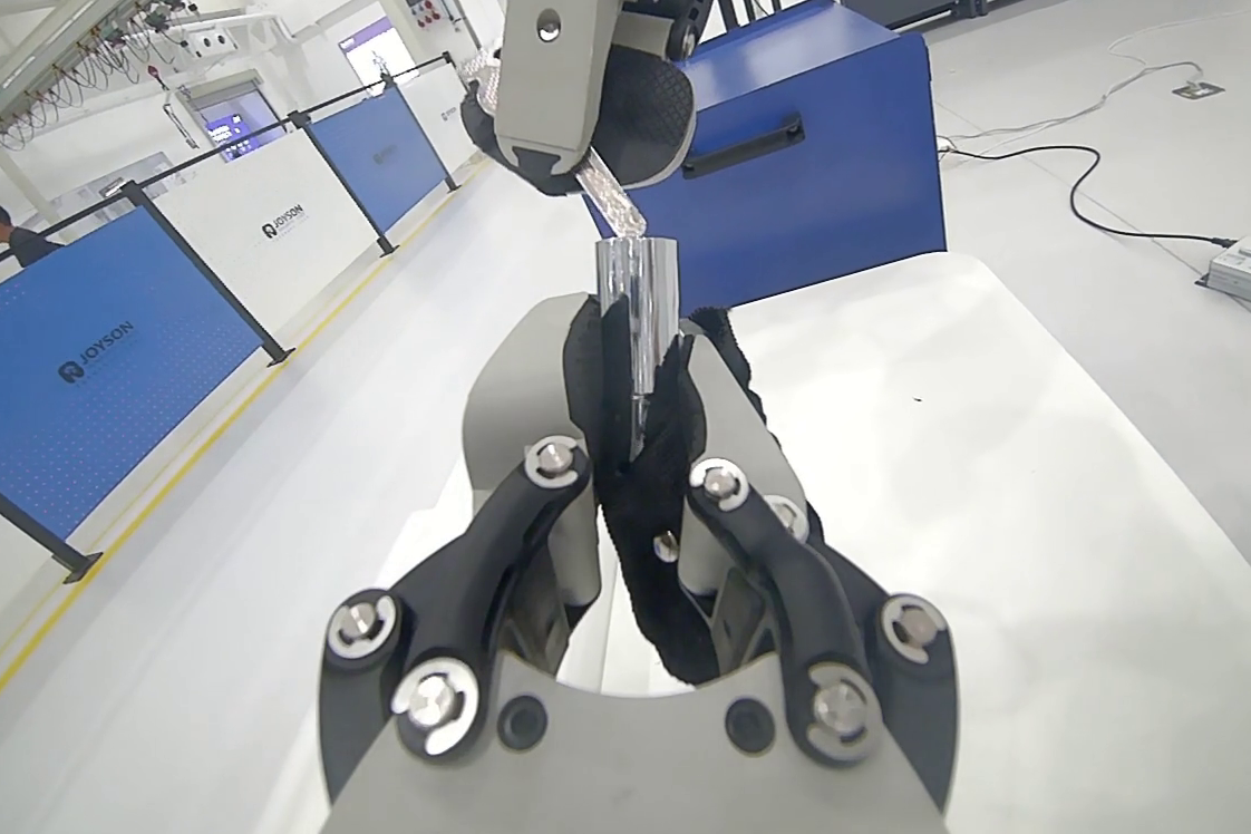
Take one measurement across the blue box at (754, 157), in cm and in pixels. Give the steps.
Actual size ~ 30.7 cm
Opposite edges: (657, 183), (932, 110)
Apparent size = sqrt((932 - 657)**2 + (183 - 110)**2) = 285 px
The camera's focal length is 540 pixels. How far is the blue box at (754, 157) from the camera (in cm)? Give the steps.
Distance from the camera = focal length * actual size / apparent size = 540 * 30.7 / 285 = 58.2 cm
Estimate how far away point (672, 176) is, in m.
0.633
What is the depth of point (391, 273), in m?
3.863
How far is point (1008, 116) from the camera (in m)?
2.142
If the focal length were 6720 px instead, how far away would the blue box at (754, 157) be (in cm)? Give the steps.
Distance from the camera = focal length * actual size / apparent size = 6720 * 30.7 / 285 = 723.9 cm
